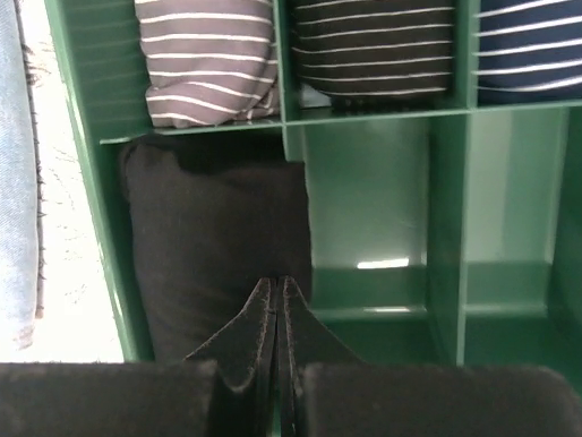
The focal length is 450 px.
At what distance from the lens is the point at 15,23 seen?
0.20 metres

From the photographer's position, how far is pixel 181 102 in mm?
155

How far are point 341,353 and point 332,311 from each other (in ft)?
0.52

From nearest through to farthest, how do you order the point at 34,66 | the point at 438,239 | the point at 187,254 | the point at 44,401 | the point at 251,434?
the point at 44,401, the point at 251,434, the point at 187,254, the point at 438,239, the point at 34,66

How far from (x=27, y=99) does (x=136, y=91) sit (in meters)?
0.09

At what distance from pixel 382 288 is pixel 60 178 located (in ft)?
0.59

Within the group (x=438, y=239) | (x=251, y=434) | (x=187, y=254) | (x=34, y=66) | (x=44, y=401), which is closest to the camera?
(x=44, y=401)

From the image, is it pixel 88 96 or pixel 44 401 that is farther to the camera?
pixel 88 96

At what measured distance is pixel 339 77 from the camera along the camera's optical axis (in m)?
0.15

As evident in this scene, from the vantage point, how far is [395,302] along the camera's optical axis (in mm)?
235

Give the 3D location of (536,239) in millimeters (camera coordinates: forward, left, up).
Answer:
(216, -119, -10)

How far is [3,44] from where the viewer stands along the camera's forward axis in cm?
20.0

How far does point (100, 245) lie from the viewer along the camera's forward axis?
0.14 meters

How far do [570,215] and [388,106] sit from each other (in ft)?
0.35

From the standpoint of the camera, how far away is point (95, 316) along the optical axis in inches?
10.06

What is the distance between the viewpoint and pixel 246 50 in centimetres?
15.2

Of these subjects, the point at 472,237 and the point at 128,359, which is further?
the point at 472,237

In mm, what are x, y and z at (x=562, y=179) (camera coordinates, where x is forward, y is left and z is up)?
(205, -124, 18)

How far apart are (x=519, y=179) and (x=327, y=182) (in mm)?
89

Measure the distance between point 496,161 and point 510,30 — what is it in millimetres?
78

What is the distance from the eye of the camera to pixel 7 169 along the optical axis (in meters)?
0.21

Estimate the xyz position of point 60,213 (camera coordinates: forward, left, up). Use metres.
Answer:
(0.238, 0.125, 0.003)
